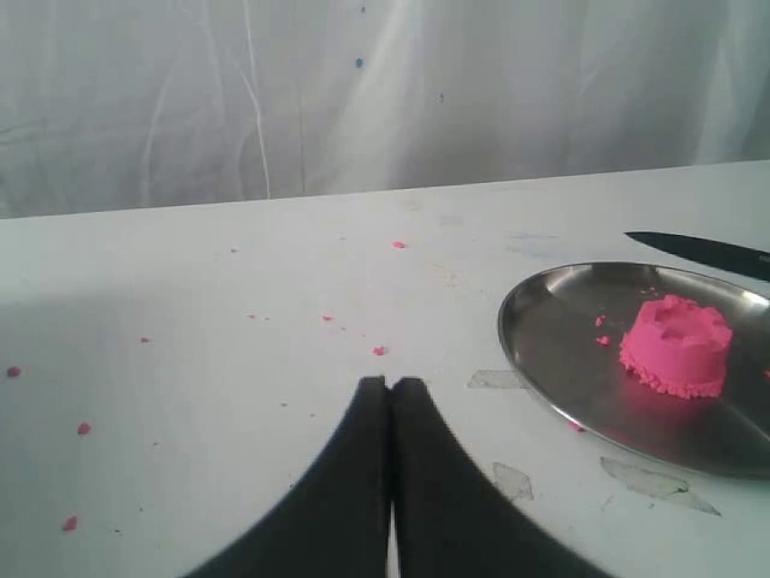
<question>Quick one: fingertip distance to the dough? Use a full sentence.</question>
<answer>From the end effector fingertips to the dough it is 334 mm.</answer>
<question>Compute the distance between the fingertips and the plate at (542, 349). Tell me briefly.</question>
<answer>Straight-line range from the fingertips to the plate: 330 mm.</answer>
